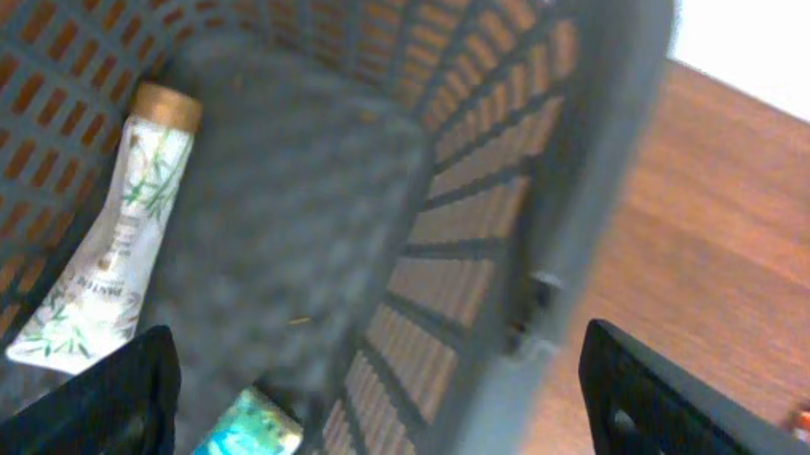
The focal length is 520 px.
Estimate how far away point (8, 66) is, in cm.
27.1
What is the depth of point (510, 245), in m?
0.19
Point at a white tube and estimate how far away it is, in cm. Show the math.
Pixel: (82, 324)
Edges: (55, 369), (192, 100)
Size in the image = √((192 − 55)² + (369 − 100)²) = 302 px
Actual size ≈ 20.8 cm
Depth = focal length × actual size / size in the image = 520 × 20.8 / 302 = 35.8 cm
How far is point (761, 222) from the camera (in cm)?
46.4
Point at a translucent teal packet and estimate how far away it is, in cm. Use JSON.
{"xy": [256, 430], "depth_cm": 34.7}
